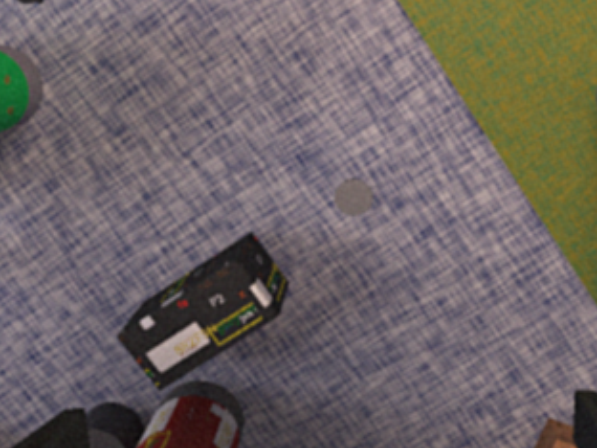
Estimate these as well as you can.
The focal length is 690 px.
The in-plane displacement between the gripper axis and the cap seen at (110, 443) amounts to 5 inches left and 6 inches down.
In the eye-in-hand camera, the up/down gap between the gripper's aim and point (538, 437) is 6 inches down.
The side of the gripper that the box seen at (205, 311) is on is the left.
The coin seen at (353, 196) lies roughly 9 inches from the fingertips.
